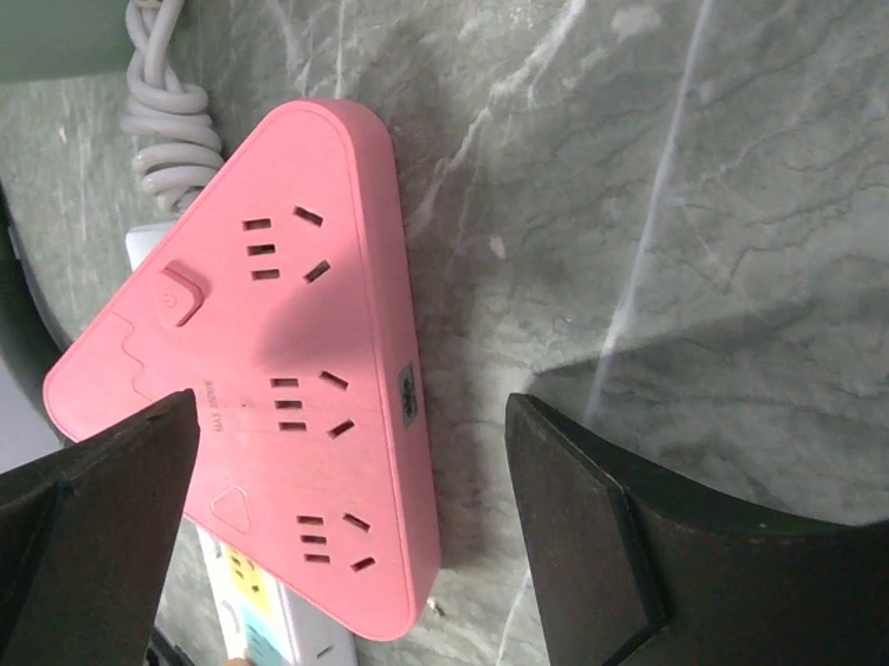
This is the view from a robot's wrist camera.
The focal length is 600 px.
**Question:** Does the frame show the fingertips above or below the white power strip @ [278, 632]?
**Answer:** above

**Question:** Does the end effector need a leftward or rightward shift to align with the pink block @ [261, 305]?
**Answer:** left

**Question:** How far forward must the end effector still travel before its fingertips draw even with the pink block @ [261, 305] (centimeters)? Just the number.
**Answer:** 2.3

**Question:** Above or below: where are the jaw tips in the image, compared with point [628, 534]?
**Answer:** above

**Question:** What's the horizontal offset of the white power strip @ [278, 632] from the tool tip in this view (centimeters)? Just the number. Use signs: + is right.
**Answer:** -3.4

